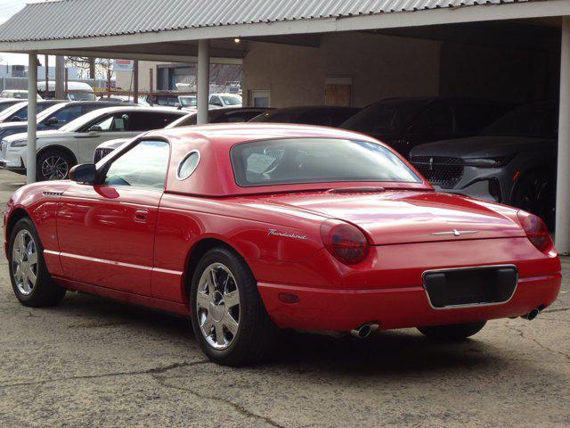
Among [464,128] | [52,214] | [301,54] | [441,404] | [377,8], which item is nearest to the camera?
[441,404]

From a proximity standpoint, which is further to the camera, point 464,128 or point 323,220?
point 464,128

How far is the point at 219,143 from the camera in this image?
675 cm

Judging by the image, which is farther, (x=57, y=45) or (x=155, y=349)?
(x=57, y=45)

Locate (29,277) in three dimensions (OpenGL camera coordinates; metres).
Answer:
(-1.89, -0.47, -8.14)

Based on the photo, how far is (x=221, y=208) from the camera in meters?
6.24

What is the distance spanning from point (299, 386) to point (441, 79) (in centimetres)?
1689

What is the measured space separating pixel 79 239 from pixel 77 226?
0.09m

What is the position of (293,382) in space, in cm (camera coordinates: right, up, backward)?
(4, -88, -578)

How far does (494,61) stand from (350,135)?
16.3m

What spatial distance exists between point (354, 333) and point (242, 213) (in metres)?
0.92

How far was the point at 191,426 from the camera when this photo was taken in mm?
4914

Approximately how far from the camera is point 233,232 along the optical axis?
603 cm

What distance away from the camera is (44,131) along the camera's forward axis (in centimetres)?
2170

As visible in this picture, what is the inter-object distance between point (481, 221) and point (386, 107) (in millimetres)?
10578

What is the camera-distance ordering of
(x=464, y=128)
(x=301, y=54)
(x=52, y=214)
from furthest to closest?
(x=301, y=54) > (x=464, y=128) > (x=52, y=214)

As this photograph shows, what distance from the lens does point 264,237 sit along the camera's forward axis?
5.84m

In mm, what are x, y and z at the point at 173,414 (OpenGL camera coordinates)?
(-522, -934, -5121)

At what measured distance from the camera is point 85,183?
7.69 metres

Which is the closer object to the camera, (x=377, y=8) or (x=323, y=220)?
(x=323, y=220)

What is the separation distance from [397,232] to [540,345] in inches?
67.2

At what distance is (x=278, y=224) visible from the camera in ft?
19.1

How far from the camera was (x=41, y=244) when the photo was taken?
798cm
